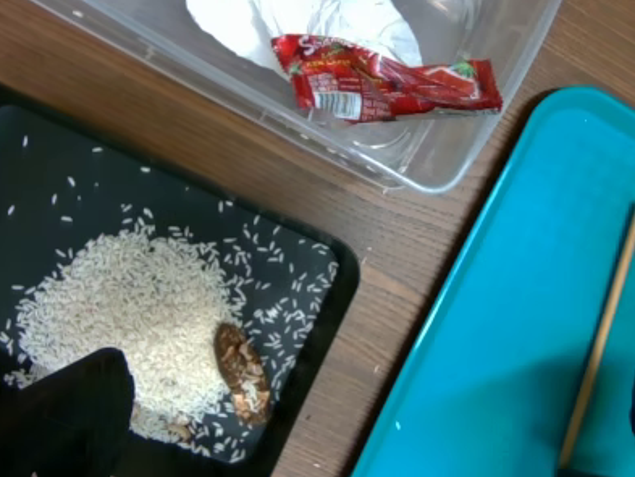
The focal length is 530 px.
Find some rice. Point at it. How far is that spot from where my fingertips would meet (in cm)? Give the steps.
Where the fingertips would meet: pixel (379, 378), depth ≈ 9.5 cm
Rice: pixel (141, 278), depth ≈ 34.8 cm
Forward = object depth - fingertip depth = 34.8 - 9.5 = 25.3 cm
Right of the fingertips ≈ -16.1 cm
Down from the fingertips ≈ 2.4 cm
Distance = sqrt(forward^2 + right^2 + down^2) = sqrt(25.3^2 + (-16.1)^2 + 2.4^2) = 30.1 cm
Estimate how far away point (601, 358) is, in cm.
41.4
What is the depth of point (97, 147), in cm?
34.4
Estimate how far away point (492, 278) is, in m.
0.397
